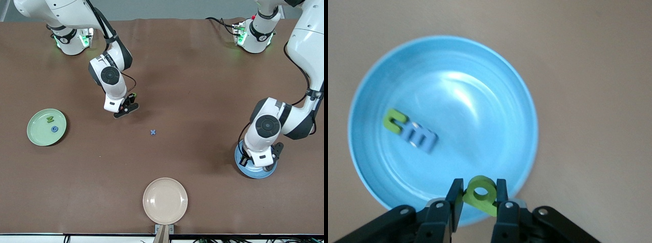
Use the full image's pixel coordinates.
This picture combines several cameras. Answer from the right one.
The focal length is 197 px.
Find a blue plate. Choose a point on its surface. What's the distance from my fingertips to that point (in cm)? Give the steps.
Where the fingertips would meet: at (479, 198), depth ~ 16.4 cm
Blue plate: at (495, 97), depth ~ 22.2 cm
Forward = object depth - fingertip depth = 22.2 - 16.4 = 5.8 cm
Right of the fingertips ~ 1.5 cm
Down from the fingertips ~ -9.2 cm
Total distance = sqrt(forward**2 + right**2 + down**2) = sqrt(5.8**2 + 1.5**2 + (-9.2)**2) = 11.0 cm
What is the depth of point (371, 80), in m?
0.21
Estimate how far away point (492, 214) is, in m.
0.15
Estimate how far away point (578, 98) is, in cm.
22.6
